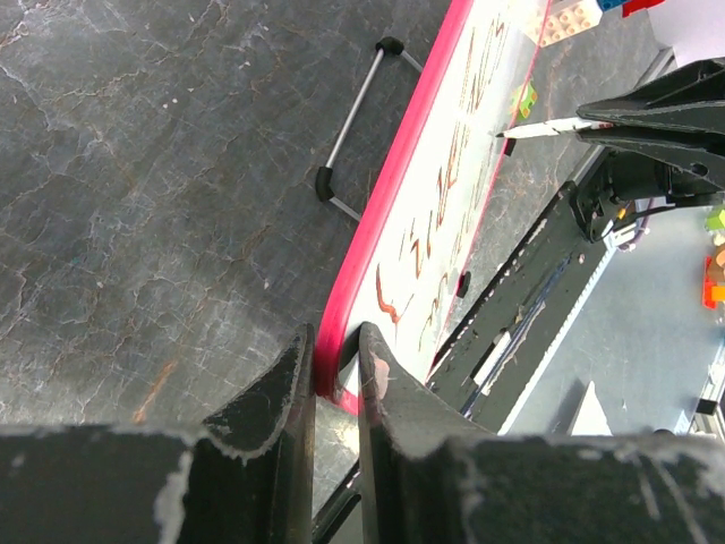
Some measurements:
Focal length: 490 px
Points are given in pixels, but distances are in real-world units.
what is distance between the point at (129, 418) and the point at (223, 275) About 10.4 cm apart.
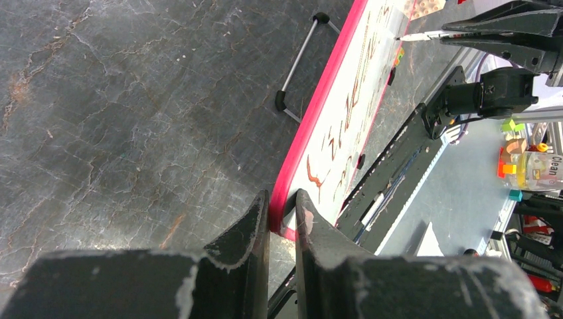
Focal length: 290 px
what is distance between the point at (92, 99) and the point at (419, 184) About 55.2 cm apart.
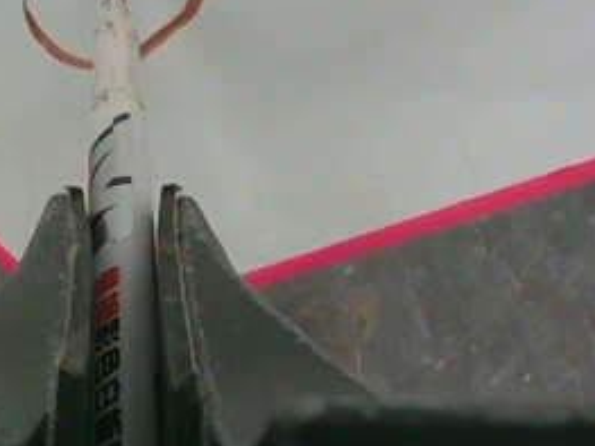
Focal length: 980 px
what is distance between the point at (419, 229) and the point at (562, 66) About 5.8 cm apart.
